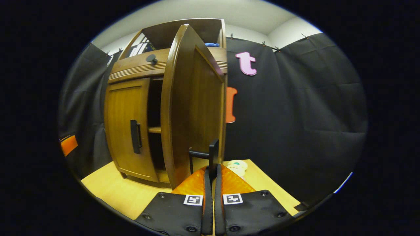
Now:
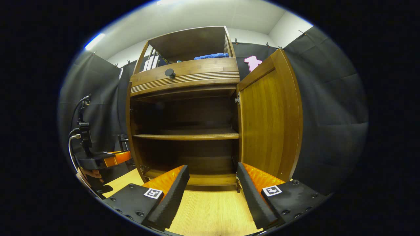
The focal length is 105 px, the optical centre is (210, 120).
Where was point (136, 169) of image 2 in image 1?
[112, 162]
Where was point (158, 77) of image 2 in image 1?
[139, 63]
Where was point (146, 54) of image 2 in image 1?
[136, 41]
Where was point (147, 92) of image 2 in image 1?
[126, 79]
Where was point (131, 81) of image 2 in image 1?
[114, 67]
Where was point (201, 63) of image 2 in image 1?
hidden
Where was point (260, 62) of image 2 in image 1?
[252, 59]
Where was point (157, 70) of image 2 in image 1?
[141, 56]
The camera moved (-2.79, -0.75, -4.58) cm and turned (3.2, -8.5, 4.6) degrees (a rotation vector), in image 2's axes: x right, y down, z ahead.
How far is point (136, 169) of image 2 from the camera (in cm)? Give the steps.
In image 1: (112, 162)
Lens distortion: too large to triangulate
Depth by eye ≈ 62.7 cm
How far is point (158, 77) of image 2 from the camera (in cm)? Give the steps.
In image 1: (139, 63)
Lens distortion: too large to triangulate
Depth by eye ≈ 42.9 cm
